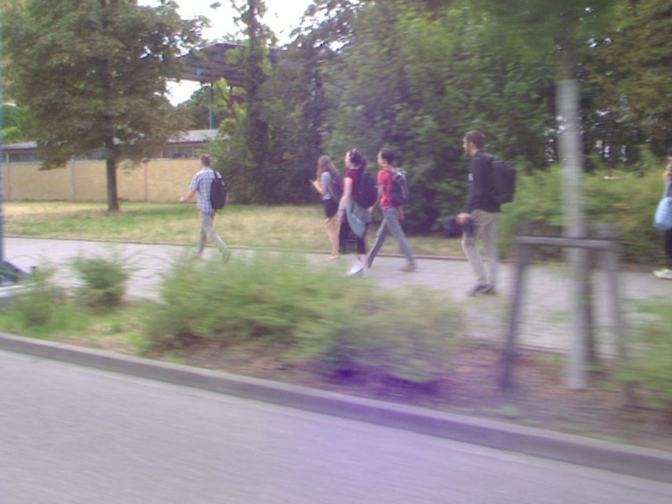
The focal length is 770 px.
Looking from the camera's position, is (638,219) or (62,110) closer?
(638,219)

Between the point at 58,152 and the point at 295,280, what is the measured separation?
2228 centimetres

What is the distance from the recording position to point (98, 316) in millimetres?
8689

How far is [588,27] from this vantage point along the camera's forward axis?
4796mm

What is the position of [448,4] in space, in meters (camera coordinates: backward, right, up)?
(-4.97, 0.75, 1.58)

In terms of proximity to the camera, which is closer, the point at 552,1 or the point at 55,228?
the point at 552,1

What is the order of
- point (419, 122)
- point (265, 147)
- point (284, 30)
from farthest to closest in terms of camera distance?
1. point (265, 147)
2. point (284, 30)
3. point (419, 122)

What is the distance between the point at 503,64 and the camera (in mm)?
18962

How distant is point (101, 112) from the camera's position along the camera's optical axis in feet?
87.9

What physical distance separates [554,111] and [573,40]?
1641 centimetres

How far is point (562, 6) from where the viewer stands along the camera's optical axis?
489 cm

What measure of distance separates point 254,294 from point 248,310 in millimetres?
142

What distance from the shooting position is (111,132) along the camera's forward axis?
85.3 ft

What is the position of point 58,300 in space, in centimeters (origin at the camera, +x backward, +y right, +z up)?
(-951, -335, -55)

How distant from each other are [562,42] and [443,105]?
10.7 meters

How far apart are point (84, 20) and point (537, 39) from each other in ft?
70.9

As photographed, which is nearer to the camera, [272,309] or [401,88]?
[272,309]

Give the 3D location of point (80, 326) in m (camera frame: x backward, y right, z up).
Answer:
(-8.14, -2.63, -0.73)

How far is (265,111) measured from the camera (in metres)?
29.2

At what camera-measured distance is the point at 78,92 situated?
2547cm

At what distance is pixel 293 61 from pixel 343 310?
21849 millimetres

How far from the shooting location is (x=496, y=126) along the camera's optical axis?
15458 mm

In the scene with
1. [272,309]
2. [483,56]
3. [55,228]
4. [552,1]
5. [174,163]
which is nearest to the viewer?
[552,1]
